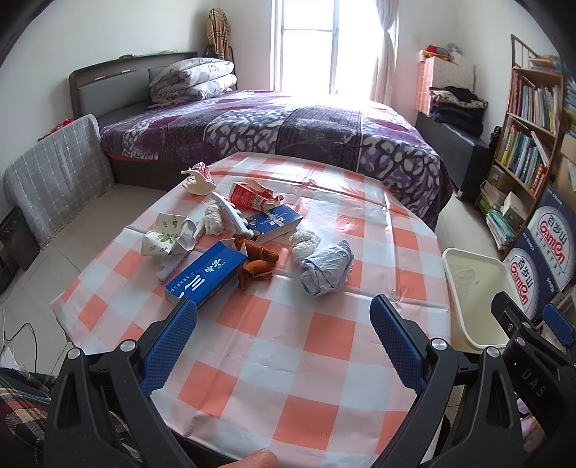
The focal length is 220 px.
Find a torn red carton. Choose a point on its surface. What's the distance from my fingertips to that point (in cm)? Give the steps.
Where the fingertips would meet: at (283, 296), depth ≈ 13.1 cm
Torn red carton: at (248, 194), depth ≈ 40.8 cm
Ahead = object depth - fingertip depth = 40.8 - 13.1 = 27.7 cm
Right of the fingertips ≈ -6.5 cm
Down from the fingertips ≈ -11.8 cm
Distance = √(ahead² + right² + down²) = √(27.7² + (-6.5)² + (-11.8)²) = 30.8 cm
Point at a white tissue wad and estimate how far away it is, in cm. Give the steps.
Location: (324, 270)
Opposite edges: (319, 249), (336, 290)
Size in pixels = √((336 - 319)² + (290 - 249)²) = 44 px
Actual size ≈ 5.7 cm
Distance from the camera = focal length × actual size / size in pixels = 220 × 5.7 / 44 = 28.5 cm
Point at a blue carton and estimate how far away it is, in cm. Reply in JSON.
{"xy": [216, 265], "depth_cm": 28.1}
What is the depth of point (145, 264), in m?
0.316
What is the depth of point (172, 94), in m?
1.366
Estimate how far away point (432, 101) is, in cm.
130.6
